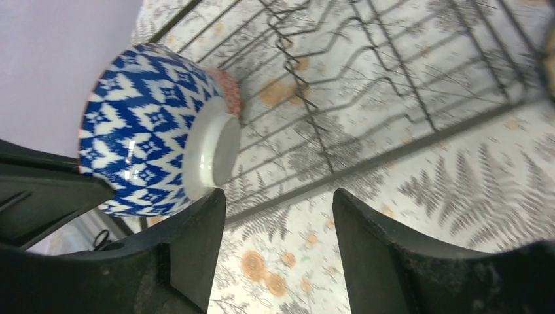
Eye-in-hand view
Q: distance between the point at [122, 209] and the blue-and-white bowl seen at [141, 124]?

about 53 mm

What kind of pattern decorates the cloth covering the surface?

The cloth has a repeating floral and leaf pattern on a pale background.

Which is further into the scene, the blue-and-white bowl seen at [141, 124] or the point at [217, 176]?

the point at [217, 176]

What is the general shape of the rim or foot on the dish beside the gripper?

It is round and ring-like.

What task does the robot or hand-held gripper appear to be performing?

It appears to be placing a dish in a wire rack or removing it from one.

